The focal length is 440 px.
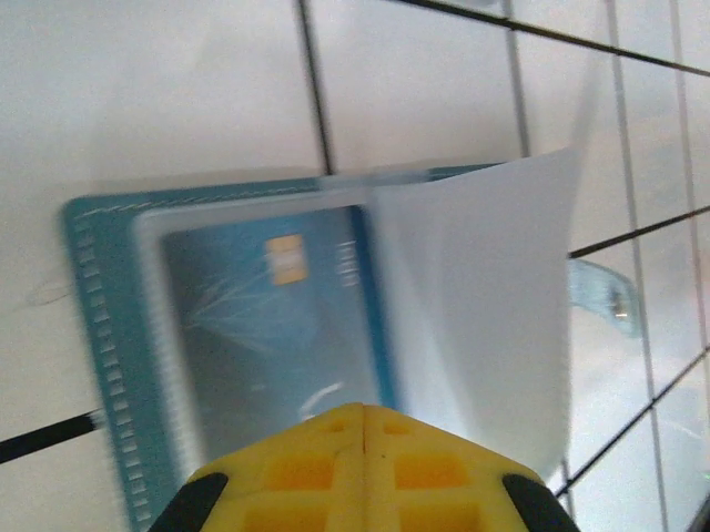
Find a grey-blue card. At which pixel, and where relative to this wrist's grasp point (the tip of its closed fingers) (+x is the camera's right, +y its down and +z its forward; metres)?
[266,321], offset (-0.021, -0.022, 0.008)

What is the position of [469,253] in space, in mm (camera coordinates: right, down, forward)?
(38, -5, 144)

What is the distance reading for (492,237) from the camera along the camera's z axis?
0.499 ft

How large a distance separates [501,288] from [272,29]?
110 millimetres

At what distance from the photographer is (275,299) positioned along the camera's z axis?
10.3 centimetres

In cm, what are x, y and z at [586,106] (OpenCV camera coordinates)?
(11.4, -7.9, 21.2)

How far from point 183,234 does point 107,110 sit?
0.096 ft

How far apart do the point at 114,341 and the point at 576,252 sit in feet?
0.631

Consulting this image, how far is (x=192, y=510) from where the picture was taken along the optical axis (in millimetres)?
56

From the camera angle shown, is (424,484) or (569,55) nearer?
(424,484)

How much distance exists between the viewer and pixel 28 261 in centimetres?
8.1

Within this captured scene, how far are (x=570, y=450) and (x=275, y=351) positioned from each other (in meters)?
0.162

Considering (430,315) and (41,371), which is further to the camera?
(430,315)

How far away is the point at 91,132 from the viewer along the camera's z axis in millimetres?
87

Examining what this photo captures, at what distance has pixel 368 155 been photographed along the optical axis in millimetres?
130

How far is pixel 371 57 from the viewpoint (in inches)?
5.18

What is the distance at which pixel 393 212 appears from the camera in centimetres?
12.4

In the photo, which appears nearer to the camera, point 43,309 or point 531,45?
point 43,309
